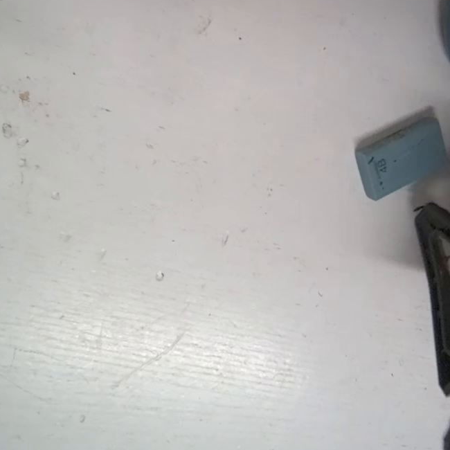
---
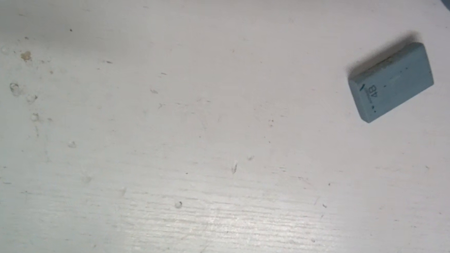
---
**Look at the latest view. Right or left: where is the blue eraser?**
right

